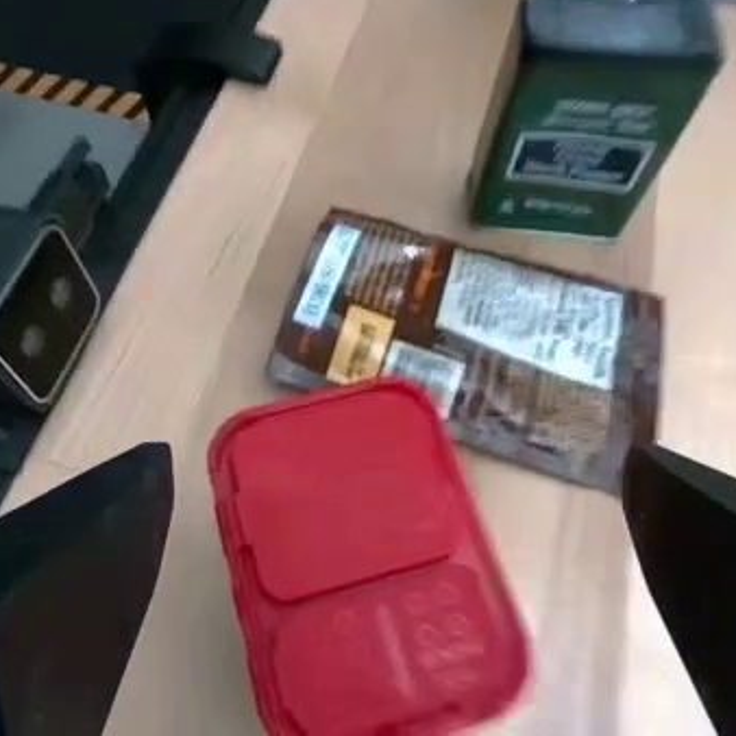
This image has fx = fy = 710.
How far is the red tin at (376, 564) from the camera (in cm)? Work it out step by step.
Physical span ≈ 4.7 cm
Endpoints: (233, 595), (489, 540)
Span in the image = √((489 - 233)² + (595 - 540)²) = 262 px
Distance from the camera = focal length · physical span / span in the image = 710 · 4.7 / 262 = 12.7 cm
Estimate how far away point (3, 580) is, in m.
0.06
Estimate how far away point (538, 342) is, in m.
0.23
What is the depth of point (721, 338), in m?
0.24
